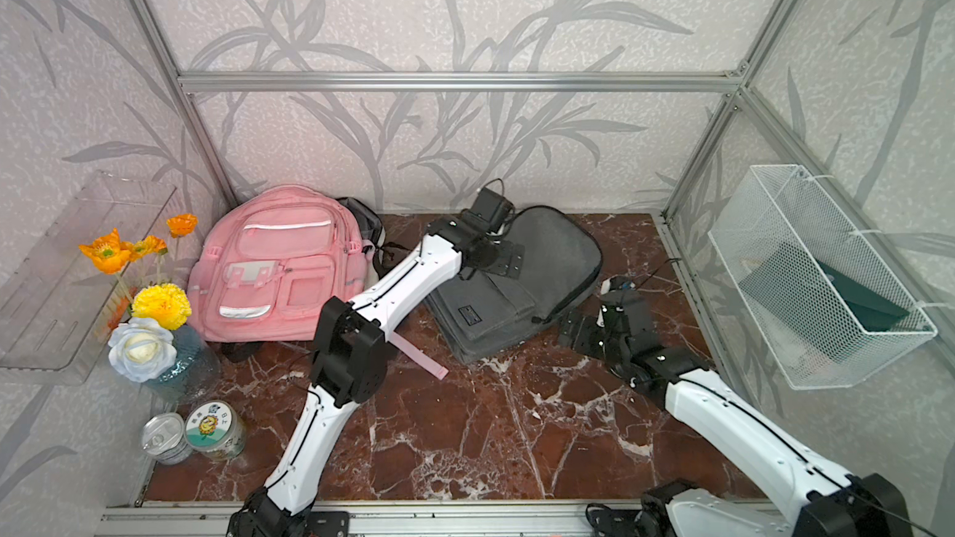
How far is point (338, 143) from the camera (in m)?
1.11
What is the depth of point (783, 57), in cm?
87.9
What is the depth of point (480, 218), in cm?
74.3
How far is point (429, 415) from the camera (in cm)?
88.7
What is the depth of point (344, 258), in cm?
104.0
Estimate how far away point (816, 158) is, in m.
0.81
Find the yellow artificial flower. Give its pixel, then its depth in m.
(167, 303), 0.683 m
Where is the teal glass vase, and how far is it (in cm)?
(197, 364), 85.9 cm
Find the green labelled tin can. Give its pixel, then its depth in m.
(215, 428), 0.786 m
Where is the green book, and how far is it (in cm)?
(867, 309), 64.1 cm
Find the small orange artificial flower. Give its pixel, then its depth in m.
(183, 224), 0.751 m
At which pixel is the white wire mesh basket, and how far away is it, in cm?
(837, 317), 62.0 cm
